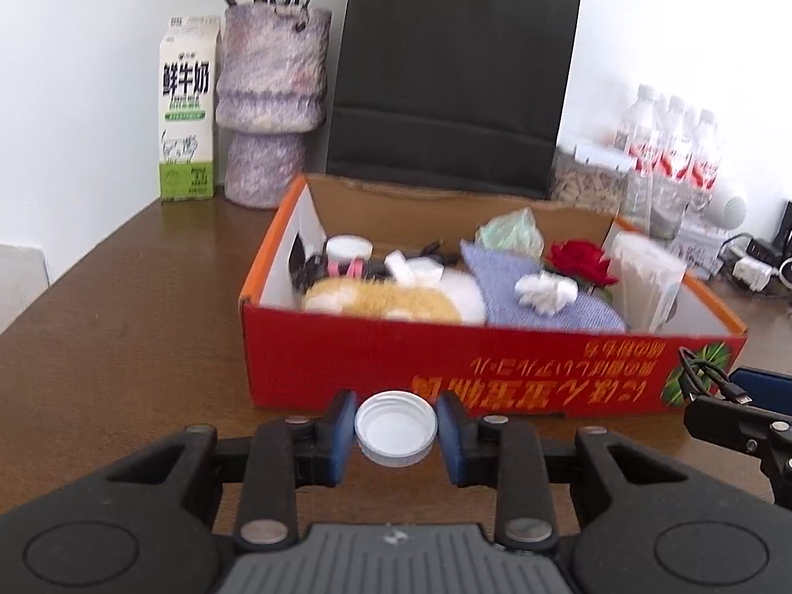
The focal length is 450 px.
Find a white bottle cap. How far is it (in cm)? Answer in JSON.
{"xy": [342, 248], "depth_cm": 40.0}
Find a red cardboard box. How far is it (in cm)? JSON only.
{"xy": [302, 357], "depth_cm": 22.3}
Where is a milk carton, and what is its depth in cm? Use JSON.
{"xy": [188, 50], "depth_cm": 43.7}
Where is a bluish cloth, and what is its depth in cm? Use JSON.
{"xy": [496, 270], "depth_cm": 32.3}
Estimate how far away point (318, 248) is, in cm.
40.3
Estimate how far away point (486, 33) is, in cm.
42.6
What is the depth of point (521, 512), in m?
0.064
